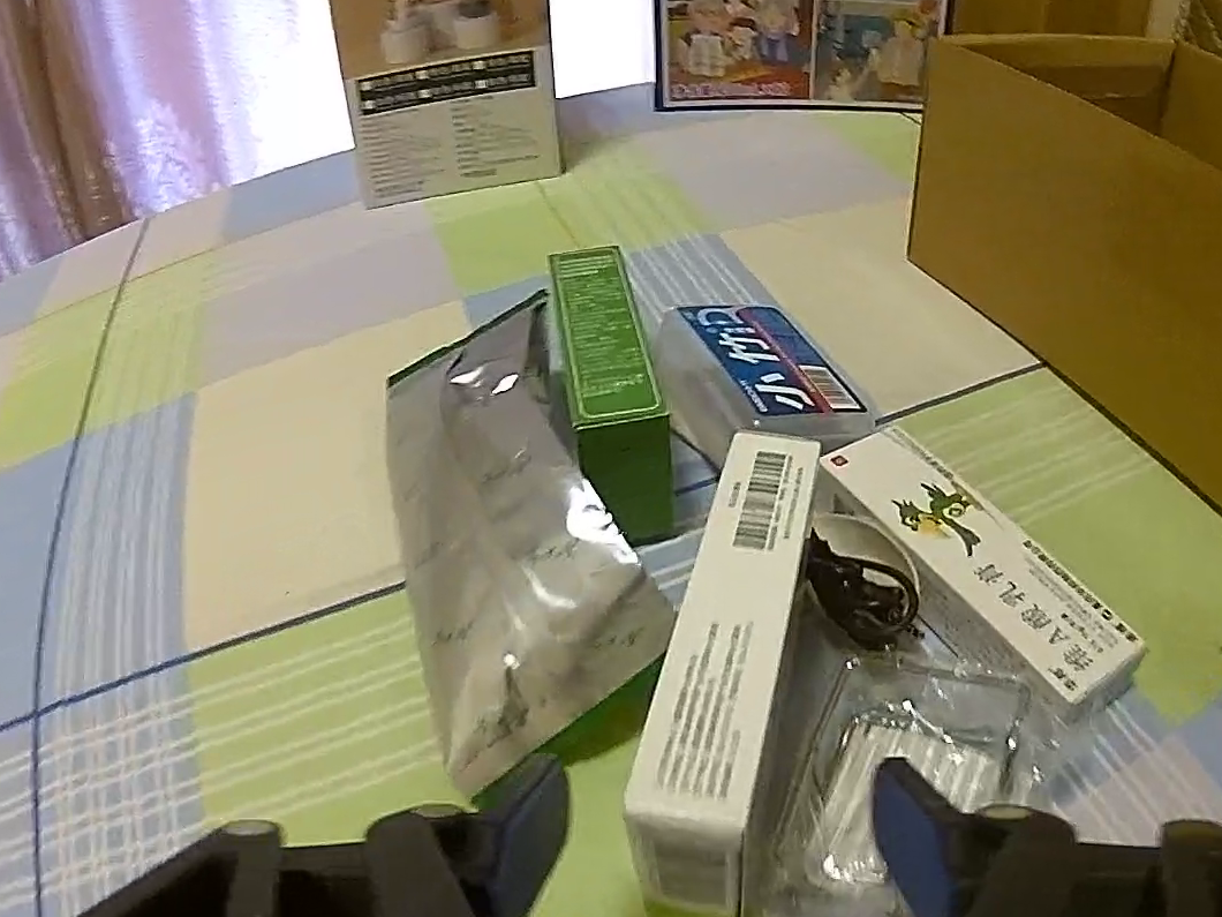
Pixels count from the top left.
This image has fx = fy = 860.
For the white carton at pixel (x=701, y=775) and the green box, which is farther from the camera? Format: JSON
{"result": "green box"}

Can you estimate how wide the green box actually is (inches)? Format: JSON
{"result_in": 1.3}

